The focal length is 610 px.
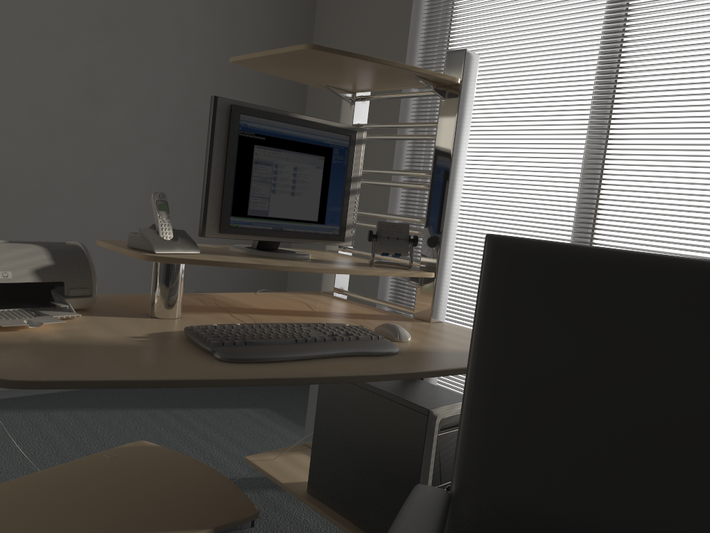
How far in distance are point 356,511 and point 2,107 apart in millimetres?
2260

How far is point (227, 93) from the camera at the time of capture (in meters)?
3.40

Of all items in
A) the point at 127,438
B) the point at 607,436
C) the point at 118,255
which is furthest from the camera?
the point at 118,255

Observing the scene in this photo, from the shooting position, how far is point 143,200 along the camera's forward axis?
3.17 metres

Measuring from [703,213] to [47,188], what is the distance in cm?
275

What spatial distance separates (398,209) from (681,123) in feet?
4.68

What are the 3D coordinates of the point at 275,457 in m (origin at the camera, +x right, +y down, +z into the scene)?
(-0.29, 0.69, 2.21)

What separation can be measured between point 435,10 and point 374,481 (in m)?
2.47

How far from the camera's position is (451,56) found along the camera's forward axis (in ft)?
6.14

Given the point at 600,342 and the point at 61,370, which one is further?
the point at 61,370

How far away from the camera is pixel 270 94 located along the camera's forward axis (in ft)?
11.8

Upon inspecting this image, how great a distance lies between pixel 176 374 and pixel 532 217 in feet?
6.48

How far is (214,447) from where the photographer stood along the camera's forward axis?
257 centimetres

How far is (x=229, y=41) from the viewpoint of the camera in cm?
336

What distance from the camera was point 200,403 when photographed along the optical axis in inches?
121

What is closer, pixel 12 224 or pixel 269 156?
pixel 269 156

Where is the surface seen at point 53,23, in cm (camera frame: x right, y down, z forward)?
(-135, -109, 276)

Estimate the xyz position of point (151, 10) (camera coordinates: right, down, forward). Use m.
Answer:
(-1.01, -1.27, 3.05)

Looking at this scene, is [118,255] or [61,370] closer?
[61,370]

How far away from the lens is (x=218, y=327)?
138 centimetres

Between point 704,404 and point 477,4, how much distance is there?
2611mm

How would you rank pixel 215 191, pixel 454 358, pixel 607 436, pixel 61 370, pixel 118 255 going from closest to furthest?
pixel 607 436 < pixel 61 370 < pixel 454 358 < pixel 215 191 < pixel 118 255

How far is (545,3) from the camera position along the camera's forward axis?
2.80 m
